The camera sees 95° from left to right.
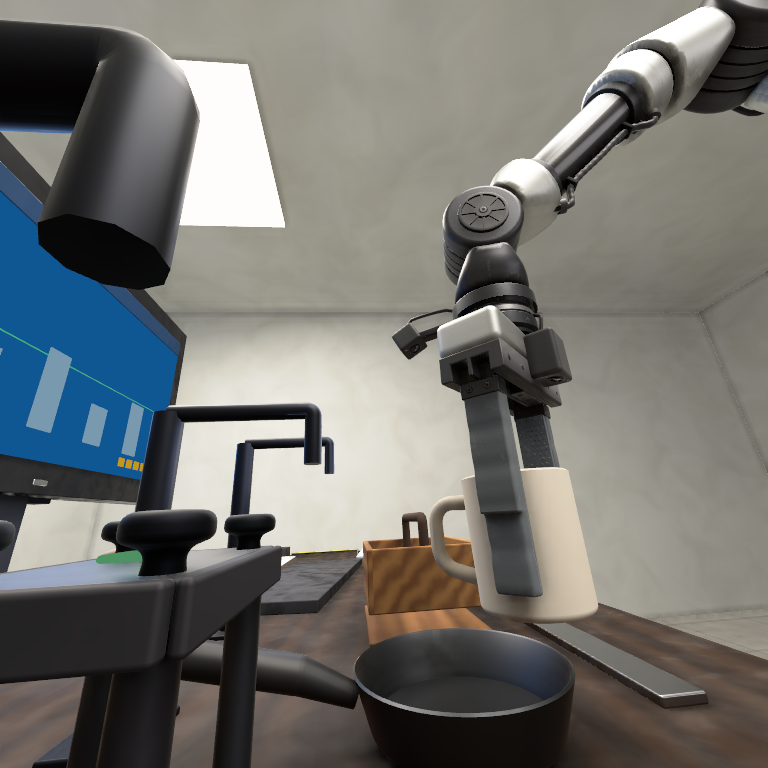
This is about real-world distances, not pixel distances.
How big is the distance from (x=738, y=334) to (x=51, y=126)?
5.358 metres

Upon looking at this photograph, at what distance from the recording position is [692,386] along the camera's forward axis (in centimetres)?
381.1

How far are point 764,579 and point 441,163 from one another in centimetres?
448.0

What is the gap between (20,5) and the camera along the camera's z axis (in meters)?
1.479

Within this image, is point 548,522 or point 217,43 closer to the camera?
point 548,522

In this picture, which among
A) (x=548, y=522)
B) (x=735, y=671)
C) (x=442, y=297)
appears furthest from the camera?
(x=442, y=297)

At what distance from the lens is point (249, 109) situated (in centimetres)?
186.7

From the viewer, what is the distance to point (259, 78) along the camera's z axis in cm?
176.5

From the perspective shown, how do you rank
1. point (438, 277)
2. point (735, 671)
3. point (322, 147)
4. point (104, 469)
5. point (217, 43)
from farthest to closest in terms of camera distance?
point (438, 277), point (322, 147), point (217, 43), point (104, 469), point (735, 671)

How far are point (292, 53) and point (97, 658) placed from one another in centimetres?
231.9

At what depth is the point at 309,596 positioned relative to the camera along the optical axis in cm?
57.3

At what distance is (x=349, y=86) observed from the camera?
1.818 metres

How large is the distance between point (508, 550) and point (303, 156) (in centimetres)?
251.6

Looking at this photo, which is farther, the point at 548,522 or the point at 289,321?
the point at 289,321

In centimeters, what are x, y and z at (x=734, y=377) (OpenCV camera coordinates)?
(379.3, -7.0, 380.8)

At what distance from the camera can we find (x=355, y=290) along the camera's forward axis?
11.295ft

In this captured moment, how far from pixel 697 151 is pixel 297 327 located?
11.045 ft

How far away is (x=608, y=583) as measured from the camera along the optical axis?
3.038 meters

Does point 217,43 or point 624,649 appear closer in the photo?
point 624,649

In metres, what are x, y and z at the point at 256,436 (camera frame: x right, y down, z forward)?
(-1.175, 0.484, 3.243)

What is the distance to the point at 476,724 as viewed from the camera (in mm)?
178

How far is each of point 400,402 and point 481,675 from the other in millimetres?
3188

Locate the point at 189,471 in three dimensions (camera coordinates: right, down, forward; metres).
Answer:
(-1.707, 0.768, 3.088)
